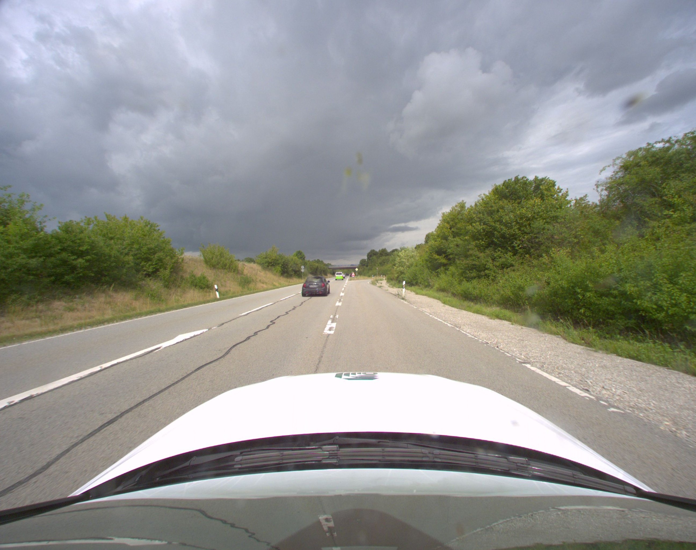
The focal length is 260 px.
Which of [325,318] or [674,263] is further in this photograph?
[325,318]

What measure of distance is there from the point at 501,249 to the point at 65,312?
20773 mm

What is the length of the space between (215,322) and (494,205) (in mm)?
15559

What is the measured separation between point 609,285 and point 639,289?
0.93 m

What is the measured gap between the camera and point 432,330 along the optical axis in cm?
663

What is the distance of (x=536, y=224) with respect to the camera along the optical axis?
12.6m

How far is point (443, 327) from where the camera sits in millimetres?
6899

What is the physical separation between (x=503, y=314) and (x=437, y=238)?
17585 mm

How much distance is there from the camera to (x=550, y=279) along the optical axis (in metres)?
7.80

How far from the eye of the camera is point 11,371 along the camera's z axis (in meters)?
4.32

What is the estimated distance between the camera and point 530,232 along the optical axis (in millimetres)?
13376

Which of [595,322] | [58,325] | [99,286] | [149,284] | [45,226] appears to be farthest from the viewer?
[149,284]

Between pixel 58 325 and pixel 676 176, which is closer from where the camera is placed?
pixel 676 176

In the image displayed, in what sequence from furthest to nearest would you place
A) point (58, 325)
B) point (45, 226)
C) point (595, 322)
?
point (45, 226), point (58, 325), point (595, 322)

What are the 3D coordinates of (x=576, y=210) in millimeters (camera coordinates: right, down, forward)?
(10486, -2923, 12203)

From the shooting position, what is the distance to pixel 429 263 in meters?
24.6

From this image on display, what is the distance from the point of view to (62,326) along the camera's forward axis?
882cm

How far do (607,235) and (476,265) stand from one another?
637 cm

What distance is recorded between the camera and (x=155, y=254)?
18377mm

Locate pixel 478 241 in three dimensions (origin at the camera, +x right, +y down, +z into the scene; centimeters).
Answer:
(767, -197, 1596)

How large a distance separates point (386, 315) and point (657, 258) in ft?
21.8

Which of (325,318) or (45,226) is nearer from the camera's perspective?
(325,318)

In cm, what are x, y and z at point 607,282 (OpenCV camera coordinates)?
(649, 23, 665)
